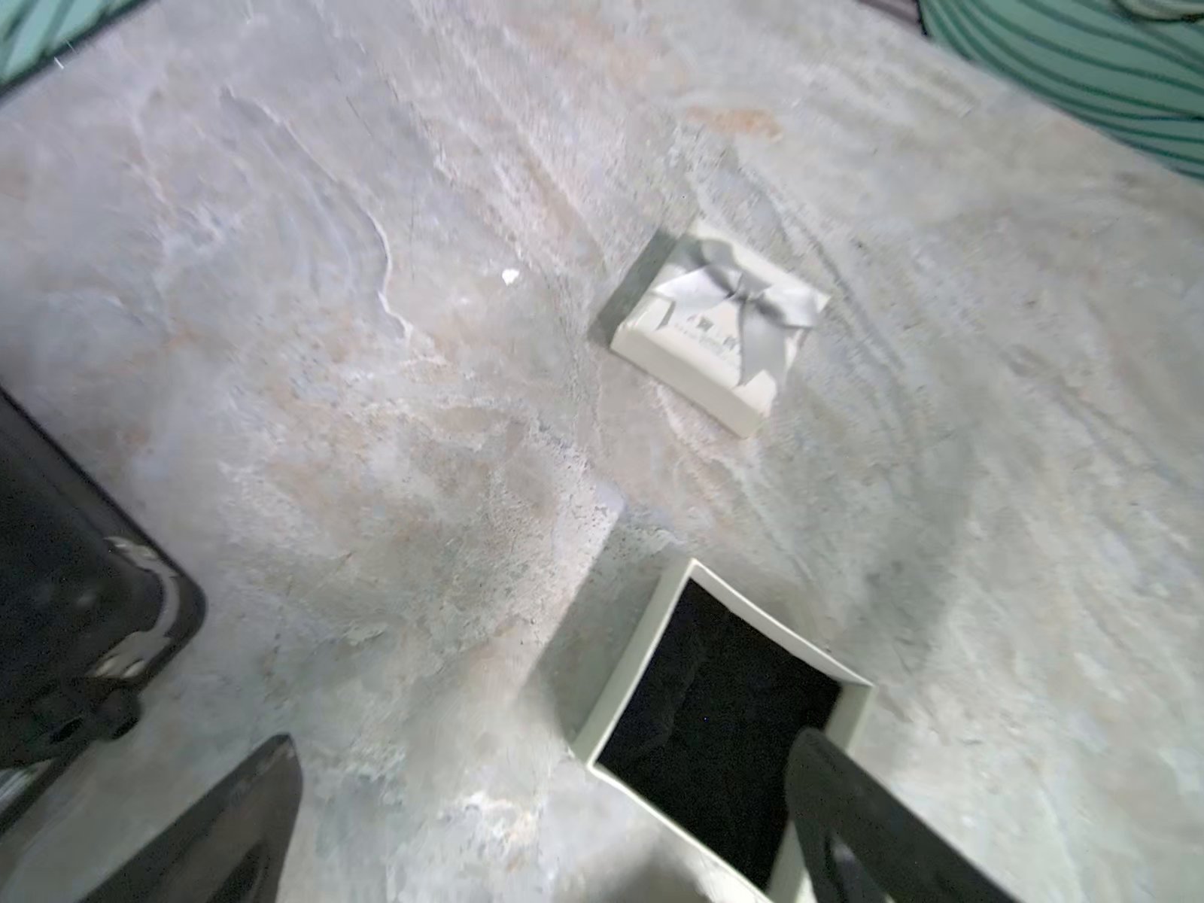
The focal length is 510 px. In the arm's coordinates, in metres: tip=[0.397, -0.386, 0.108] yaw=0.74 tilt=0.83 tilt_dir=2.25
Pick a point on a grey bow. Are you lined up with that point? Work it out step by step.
Grey bow: at (776, 308)
Where the gripper would land if lowered vertically: (526, 707)
Gap right in the image: about 0.109 m
Gap up in the image: about 0.151 m
Image right, in the arm's axes = (cos(yaw), sin(yaw)) = (cos(0.74), sin(0.74)) = (0.738, 0.674)
Image up, in the arm's axes = (-sin(yaw), cos(yaw)) = (-0.674, 0.738)
Move = gap right * image right + gap up * image up = 0.109 * (0.738, 0.674) + 0.151 * (-0.674, 0.738) = (-0.021, 0.185) m
New position = tip + move = (0.397, -0.386) + (-0.021, 0.185) = (0.376, -0.201) m
Length of the move = sqrt((-0.021)^2 + 0.185^2) = 0.186 m
Lined up (within 0.02 m)? 0.186 >= 0.02, so no
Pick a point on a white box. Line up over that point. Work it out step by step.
White box: at (686, 572)
Where the gripper would land if lowered vertically: (526, 707)
Gap right in the image: about 0.056 m
Gap up in the image: about 0.042 m
Image right, in the arm's axes = (cos(yaw), sin(yaw)) = (cos(0.74), sin(0.74)) = (0.738, 0.674)
Image up, in the arm's axes = (-sin(yaw), cos(yaw)) = (-0.674, 0.738)
Move = gap right * image right + gap up * image up = 0.056 * (0.738, 0.674) + 0.042 * (-0.674, 0.738) = (0.013, 0.069) m
New position = tip + move = (0.397, -0.386) + (0.013, 0.069) = (0.410, -0.317) m
Length of the move = sqrt(0.013^2 + 0.069^2) = 0.070 m
Lined up to begin with (within 0.02 m)? 0.070 >= 0.02, so no
